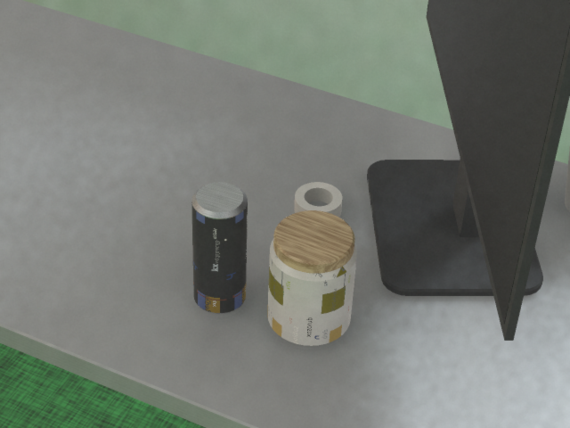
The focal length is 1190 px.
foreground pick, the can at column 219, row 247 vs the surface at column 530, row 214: the surface at column 530, row 214
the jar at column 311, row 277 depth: 110.1 cm
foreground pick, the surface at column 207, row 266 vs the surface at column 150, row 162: the surface at column 207, row 266
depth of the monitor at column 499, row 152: 105.5 cm
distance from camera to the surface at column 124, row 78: 150.7 cm
